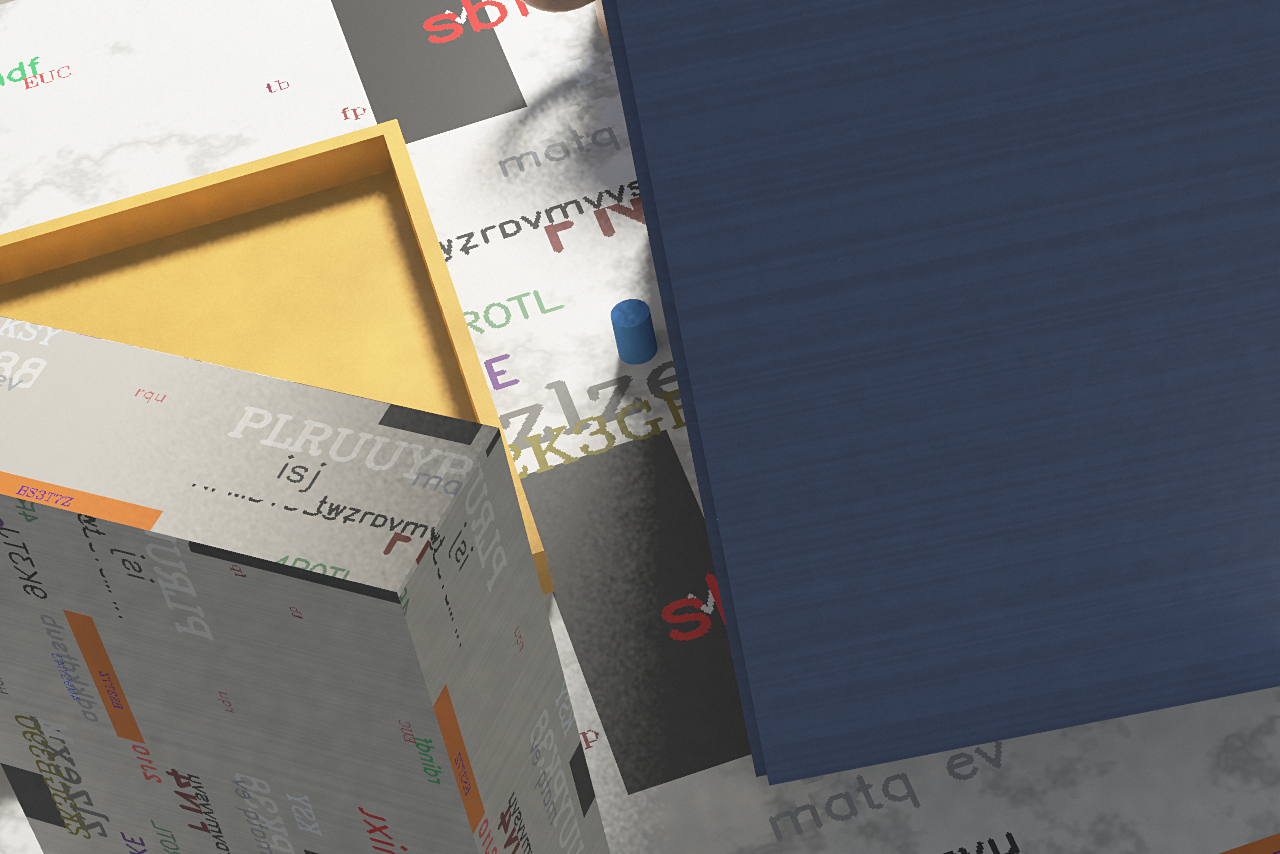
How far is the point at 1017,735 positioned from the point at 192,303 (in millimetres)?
365

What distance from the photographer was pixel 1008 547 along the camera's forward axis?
3.073ft

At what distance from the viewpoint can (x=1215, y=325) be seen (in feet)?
2.892

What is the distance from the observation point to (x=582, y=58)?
1.254 meters

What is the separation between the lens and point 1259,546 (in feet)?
3.120

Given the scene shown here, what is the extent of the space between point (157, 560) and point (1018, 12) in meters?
0.259

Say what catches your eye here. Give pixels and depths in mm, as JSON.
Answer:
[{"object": "cap", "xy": [633, 331], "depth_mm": 1123}]

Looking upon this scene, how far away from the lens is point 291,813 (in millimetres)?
902

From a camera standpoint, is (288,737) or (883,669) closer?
(288,737)

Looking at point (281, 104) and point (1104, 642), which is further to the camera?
point (281, 104)

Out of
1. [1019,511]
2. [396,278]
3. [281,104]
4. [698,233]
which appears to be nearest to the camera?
[698,233]

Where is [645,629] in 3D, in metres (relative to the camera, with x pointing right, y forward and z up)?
(0.002, 1.053, -0.066)

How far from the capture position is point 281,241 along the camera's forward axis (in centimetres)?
120.2

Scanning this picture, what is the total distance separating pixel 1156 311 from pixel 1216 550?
4.14 inches

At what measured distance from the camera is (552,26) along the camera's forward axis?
49.98 inches

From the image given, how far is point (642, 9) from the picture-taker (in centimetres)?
77.8

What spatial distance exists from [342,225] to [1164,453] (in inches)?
15.59

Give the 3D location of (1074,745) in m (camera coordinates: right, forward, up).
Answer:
(0.134, 0.996, -0.098)
